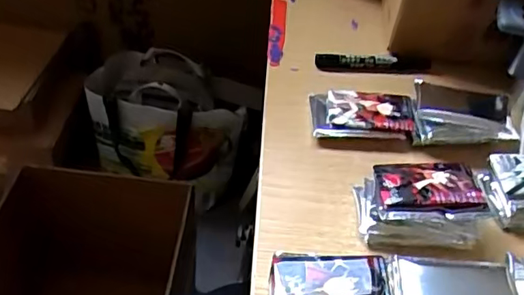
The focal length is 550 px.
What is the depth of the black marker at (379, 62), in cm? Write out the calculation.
Edges: (314, 61), (431, 65)
True size across the view: about 12.9 cm
Size in the image = sqrt((431 - 314)^2 + (65 - 61)^2) = 117 px
Depth = focal length * true size / size in the image = 550 * 12.9 / 117 = 60.6 cm
